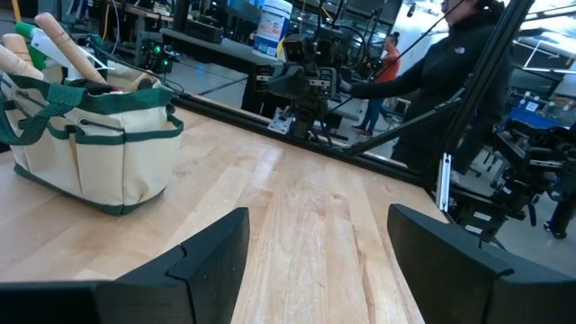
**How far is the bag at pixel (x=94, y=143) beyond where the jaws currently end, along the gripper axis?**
17.0cm

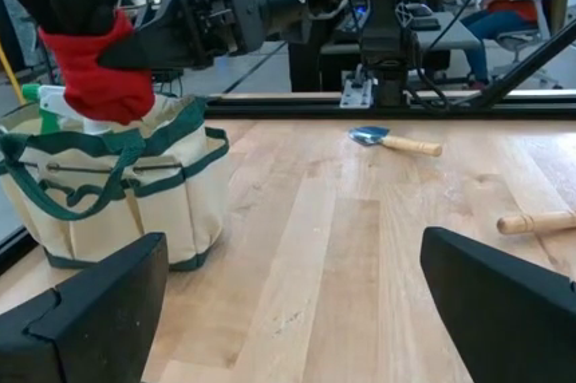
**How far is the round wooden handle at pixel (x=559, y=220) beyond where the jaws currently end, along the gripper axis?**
25.9cm

